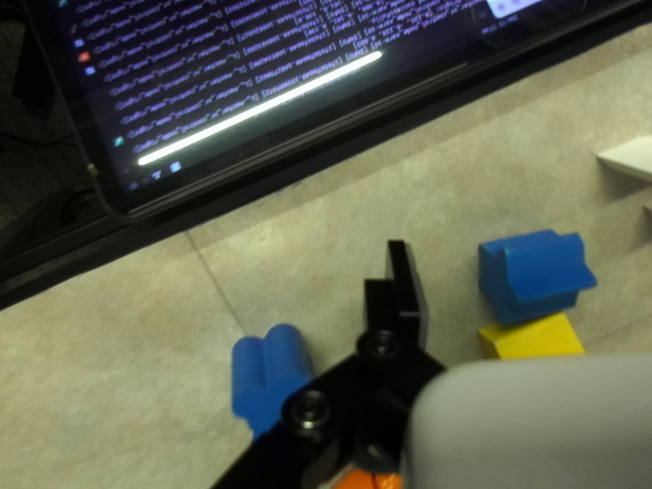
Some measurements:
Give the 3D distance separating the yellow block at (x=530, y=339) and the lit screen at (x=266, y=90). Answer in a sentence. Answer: The distance is about 17.8 centimeters.
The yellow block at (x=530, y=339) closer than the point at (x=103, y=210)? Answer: Nope
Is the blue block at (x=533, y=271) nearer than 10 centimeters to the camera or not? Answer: Nope
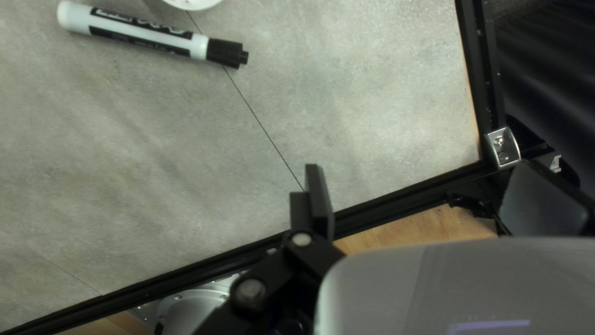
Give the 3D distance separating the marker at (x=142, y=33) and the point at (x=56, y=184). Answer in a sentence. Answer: The distance is about 17.0 centimeters.
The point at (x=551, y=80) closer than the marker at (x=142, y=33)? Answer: Nope
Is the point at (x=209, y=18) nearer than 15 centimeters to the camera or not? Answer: Nope
